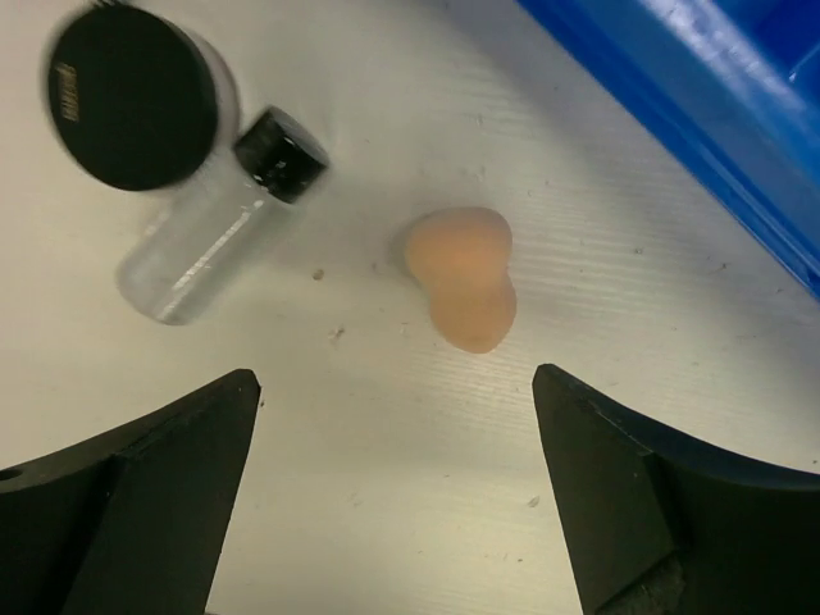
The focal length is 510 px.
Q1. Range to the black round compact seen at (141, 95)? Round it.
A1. roughly 18 cm

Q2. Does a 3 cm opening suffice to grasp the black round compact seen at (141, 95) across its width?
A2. nope

